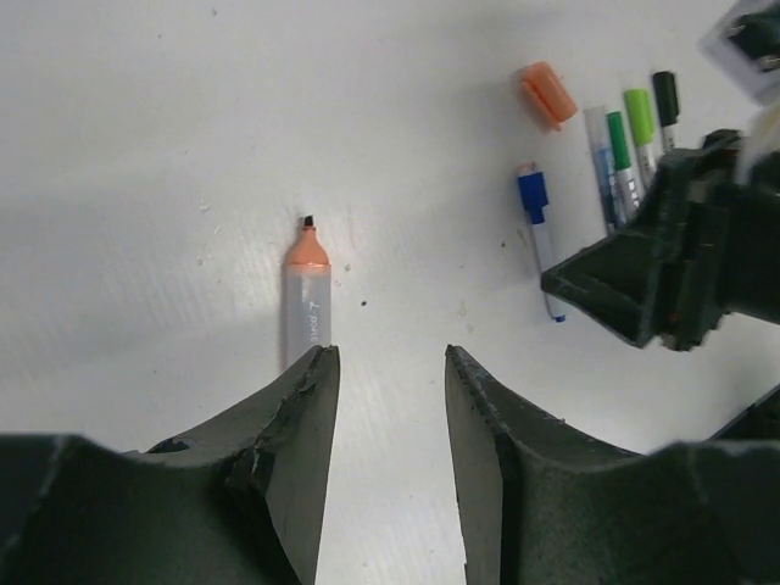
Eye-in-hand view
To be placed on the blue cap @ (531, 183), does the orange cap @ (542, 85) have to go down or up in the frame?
Down.

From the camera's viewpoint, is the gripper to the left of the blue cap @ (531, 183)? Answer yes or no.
Yes.

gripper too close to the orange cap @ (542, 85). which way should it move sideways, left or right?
Left.

